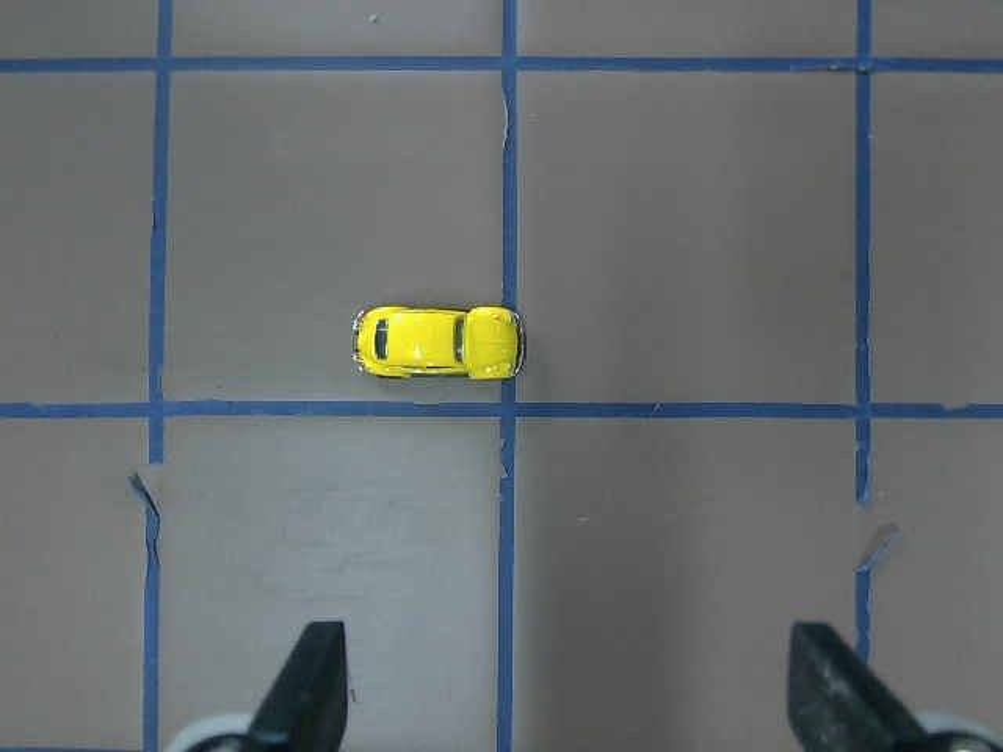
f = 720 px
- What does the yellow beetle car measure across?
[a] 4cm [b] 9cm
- a
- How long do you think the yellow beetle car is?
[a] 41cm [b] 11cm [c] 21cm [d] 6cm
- b
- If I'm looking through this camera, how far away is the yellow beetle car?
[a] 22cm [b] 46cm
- b
